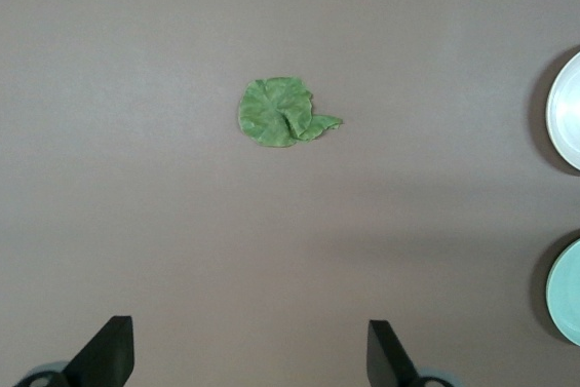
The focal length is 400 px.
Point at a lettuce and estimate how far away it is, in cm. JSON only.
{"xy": [279, 113], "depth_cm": 59.3}
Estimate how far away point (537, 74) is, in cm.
58.7
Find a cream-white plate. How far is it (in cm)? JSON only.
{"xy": [578, 109], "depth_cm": 58.4}
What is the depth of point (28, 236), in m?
0.626
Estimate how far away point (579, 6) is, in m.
0.575
